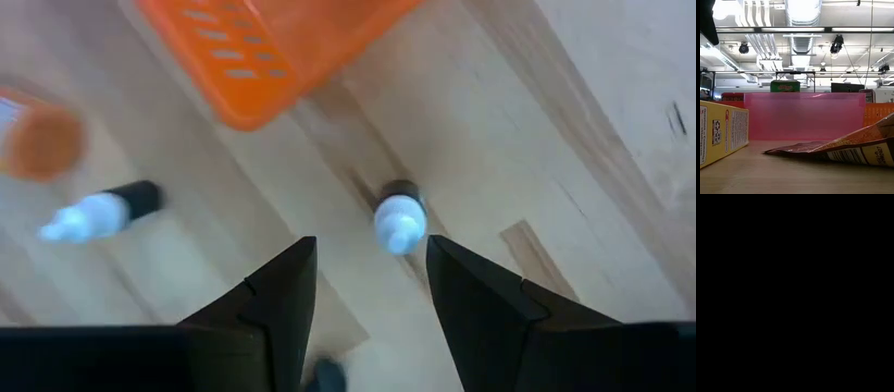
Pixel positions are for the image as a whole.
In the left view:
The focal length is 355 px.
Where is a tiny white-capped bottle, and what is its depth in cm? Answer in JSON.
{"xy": [399, 221], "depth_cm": 11.0}
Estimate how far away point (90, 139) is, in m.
0.168
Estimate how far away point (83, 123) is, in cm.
16.7
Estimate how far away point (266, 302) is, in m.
0.065
